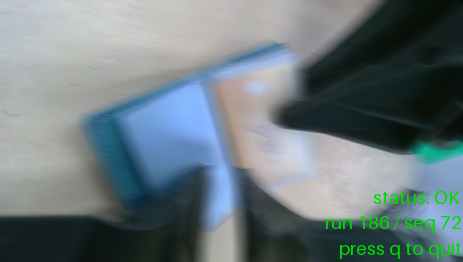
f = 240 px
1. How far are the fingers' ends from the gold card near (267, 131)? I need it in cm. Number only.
4.0
